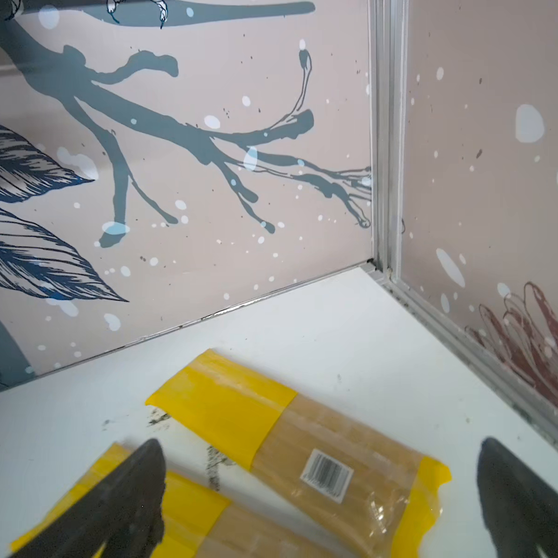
how far to strafe and how far to raise or lower to aim at the yellow packet at column 359, row 481
=> 32 millimetres right / 165 millimetres down
How much further along its pointing direction must the tool tip go to reach the level of the yellow packet at column 359, row 481?
=> 93 millimetres
